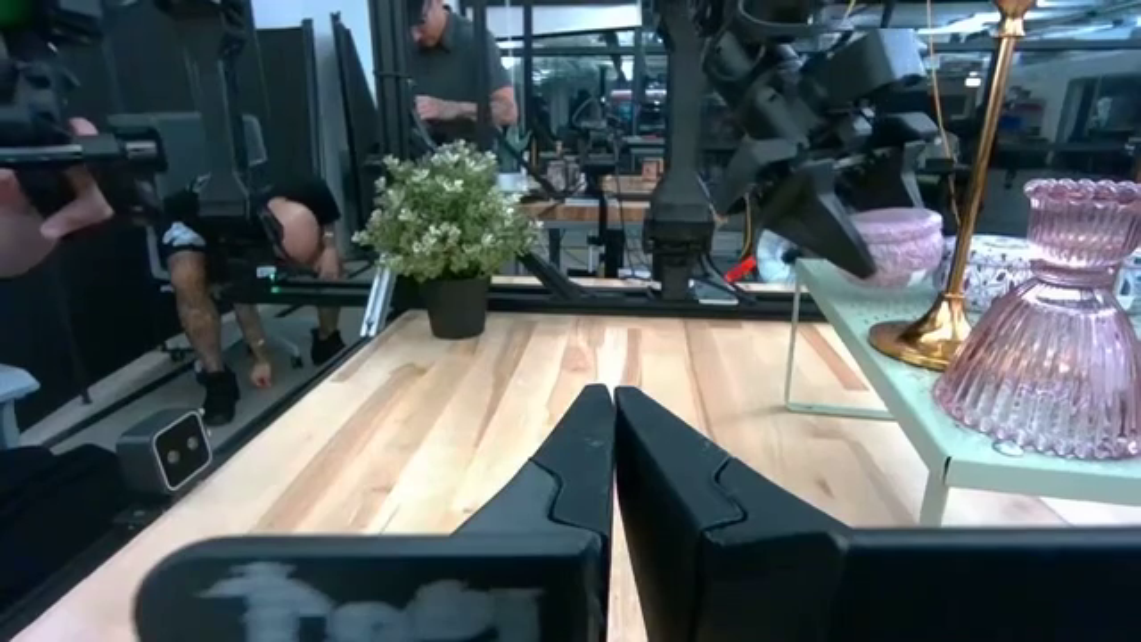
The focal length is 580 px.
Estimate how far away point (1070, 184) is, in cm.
20.8
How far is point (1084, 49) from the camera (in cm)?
395.6
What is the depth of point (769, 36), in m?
0.38
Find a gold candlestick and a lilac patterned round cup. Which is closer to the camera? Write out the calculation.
Gold candlestick: pixel (920, 341), depth ≈ 28.4 cm
Lilac patterned round cup: pixel (901, 230), depth ≈ 35.8 cm
Depths: 28.4 < 35.8
Closer to the camera: gold candlestick
